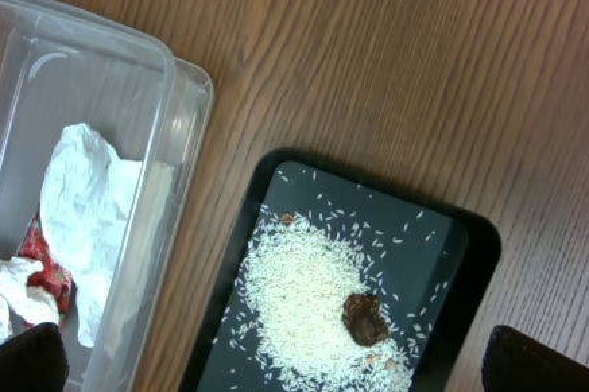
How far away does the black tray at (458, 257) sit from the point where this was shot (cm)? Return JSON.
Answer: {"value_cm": 35.4}
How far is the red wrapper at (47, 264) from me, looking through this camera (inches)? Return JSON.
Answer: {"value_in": 14.3}
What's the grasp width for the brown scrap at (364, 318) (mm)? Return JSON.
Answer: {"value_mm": 30}
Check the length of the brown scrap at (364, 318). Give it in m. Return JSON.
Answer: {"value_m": 0.044}
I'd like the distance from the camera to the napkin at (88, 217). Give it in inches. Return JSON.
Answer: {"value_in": 13.9}
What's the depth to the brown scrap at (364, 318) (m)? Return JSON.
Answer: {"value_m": 0.361}
